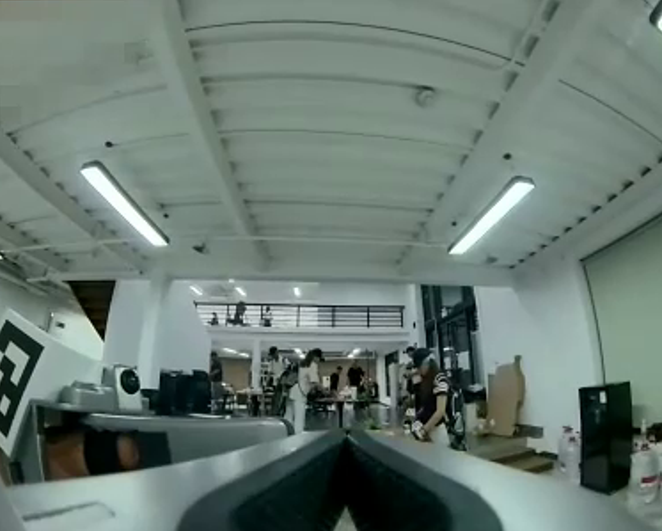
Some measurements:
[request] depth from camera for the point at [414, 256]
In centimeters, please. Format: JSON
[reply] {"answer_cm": 377.1}
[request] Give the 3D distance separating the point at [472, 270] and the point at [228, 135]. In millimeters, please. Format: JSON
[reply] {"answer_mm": 3869}
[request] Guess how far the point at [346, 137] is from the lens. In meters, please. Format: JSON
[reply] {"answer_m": 1.998}
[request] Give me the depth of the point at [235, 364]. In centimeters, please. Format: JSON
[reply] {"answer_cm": 515.1}
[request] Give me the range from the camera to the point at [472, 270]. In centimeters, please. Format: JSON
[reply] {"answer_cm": 402.2}
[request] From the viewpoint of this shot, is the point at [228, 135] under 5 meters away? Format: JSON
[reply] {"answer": true}
